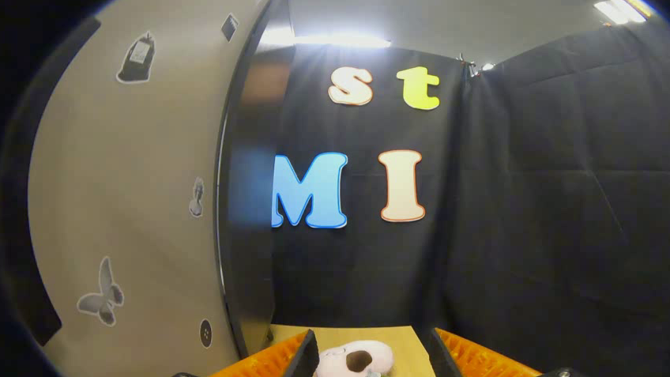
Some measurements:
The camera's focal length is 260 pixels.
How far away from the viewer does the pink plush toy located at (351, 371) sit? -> 356 mm
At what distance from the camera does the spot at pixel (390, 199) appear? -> 965 mm
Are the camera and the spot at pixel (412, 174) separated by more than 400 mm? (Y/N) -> Y
